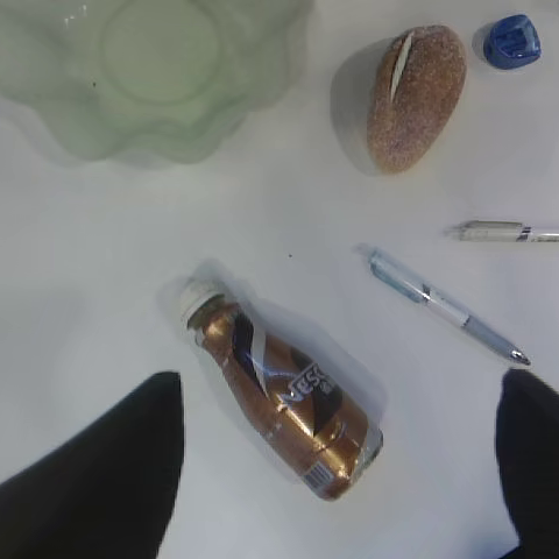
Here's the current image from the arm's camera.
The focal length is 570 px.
Input: How broad is the bread near (420, 72), in cm? Answer in a sentence.
Output: Edge to edge, the bread near (420, 72) spans 5.7 cm.
Input: How much distance separates the camera from the bread near (420, 72), in cm? Answer in a sentence.
Output: In this image, the depth of the bread near (420, 72) is roughly 38.7 cm.
Input: In the real world, how long is the bread near (420, 72), in cm? Answer in a sentence.
Output: Taking its longest dimension, the bread near (420, 72) measures about 10.6 cm.
